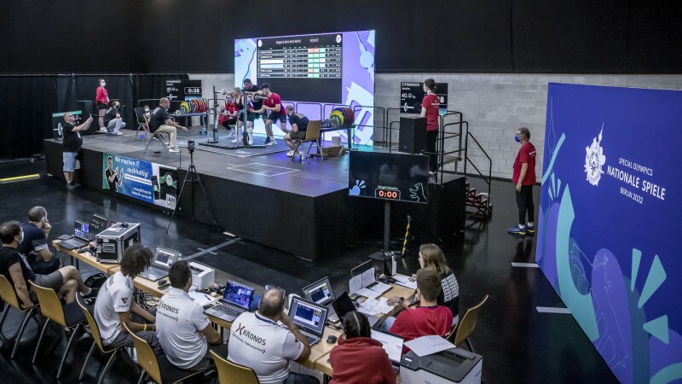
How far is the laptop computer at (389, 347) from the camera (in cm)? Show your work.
Opposite edges: (371, 329), (399, 367)
True span ≈ 32.4 cm
Apparent span = √((399 − 371)² + (367 − 329)²) = 47 px
Focal length ≈ 560 px
Depth = focal length × true span / apparent span = 560 × 32.4 / 47 = 386.0 cm
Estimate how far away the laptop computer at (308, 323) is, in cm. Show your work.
Opposite edges: (288, 313), (324, 327)
True span ≈ 29.9 cm
Apparent span = √((324 − 288)² + (327 − 313)²) = 39 px
Depth = focal length × true span / apparent span = 560 × 29.9 / 39 = 429.3 cm
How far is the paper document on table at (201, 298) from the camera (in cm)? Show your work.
Opposite edges: (188, 294), (215, 303)
True span ≈ 25.5 cm
Apparent span = √((215 − 188)² + (303 − 294)²) = 28 px
Depth = focal length × true span / apparent span = 560 × 25.5 / 28 = 510.0 cm
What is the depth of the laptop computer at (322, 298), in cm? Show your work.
Opposite edges: (319, 279), (334, 323)
True span ≈ 38.9 cm
Apparent span = √((334 − 319)² + (323 − 279)²) = 46 px
Depth = focal length × true span / apparent span = 560 × 38.9 / 46 = 473.6 cm
